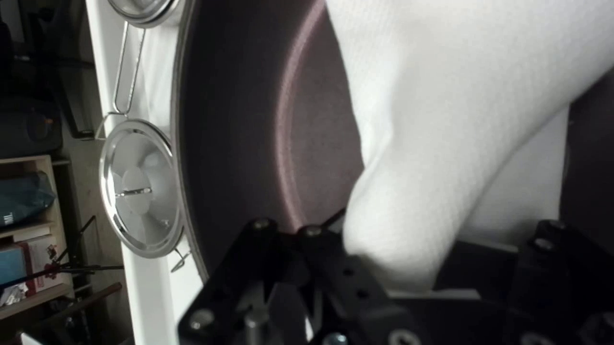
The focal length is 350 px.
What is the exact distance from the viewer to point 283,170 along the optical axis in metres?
0.240

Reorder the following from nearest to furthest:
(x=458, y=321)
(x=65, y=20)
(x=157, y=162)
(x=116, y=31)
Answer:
1. (x=458, y=321)
2. (x=157, y=162)
3. (x=116, y=31)
4. (x=65, y=20)

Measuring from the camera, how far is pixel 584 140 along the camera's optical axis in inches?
5.94

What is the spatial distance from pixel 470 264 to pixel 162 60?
27.2cm

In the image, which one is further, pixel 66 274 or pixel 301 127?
pixel 66 274

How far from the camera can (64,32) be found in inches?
75.41

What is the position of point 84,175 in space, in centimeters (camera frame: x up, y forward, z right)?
(-1.5, 195.7, -123.4)

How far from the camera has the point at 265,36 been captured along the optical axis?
0.715 feet

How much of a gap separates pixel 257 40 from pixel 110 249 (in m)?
2.039

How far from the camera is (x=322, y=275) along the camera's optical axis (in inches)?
3.96

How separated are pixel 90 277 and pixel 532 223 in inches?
91.72

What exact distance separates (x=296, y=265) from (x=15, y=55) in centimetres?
230.4

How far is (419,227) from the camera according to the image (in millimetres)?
104

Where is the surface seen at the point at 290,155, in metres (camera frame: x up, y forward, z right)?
(0.012, 0.236, -0.010)

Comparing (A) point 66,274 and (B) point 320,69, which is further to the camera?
(A) point 66,274

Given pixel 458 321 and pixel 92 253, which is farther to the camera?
pixel 92 253

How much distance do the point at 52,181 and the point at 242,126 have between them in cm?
225.2

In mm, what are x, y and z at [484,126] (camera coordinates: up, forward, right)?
(13, 100, 50)

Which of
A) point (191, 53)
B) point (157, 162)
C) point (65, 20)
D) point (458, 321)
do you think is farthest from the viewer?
point (65, 20)

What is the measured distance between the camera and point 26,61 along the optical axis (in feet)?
6.026

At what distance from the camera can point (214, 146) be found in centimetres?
23.2

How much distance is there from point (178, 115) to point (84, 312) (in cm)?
215.5

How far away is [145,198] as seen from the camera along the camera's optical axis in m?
0.267
